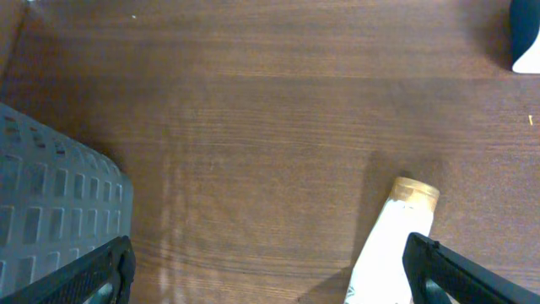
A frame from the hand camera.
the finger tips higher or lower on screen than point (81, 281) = higher
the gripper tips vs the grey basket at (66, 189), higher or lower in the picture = lower
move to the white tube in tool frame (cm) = right by 12.0, then down by 18.7, then forward by 13.5
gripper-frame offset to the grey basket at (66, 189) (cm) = left by 18.4, then down by 6.5, then forward by 13.3
